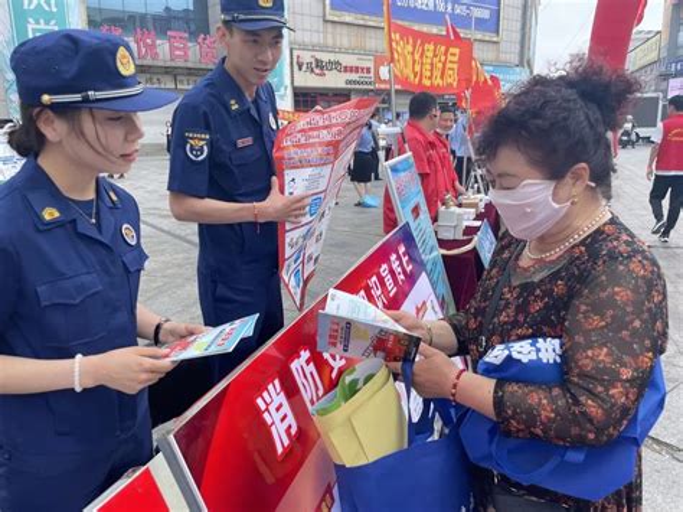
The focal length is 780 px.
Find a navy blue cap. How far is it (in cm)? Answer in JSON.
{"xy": [82, 72], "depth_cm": 135.0}
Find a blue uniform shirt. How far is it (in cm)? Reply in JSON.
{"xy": [226, 169], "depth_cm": 205.4}
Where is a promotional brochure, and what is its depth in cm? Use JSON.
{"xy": [362, 330], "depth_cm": 134.3}
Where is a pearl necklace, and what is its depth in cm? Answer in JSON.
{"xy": [569, 240], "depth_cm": 138.8}
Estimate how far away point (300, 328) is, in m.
1.574
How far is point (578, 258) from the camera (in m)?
1.342
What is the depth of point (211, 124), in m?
2.003
